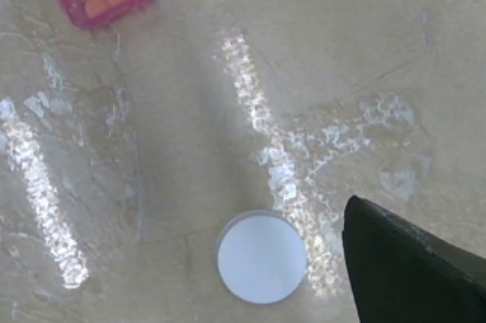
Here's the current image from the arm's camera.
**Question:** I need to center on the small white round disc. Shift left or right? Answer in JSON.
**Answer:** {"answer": "right"}

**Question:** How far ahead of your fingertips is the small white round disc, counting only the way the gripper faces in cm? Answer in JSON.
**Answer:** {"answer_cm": 4.5}

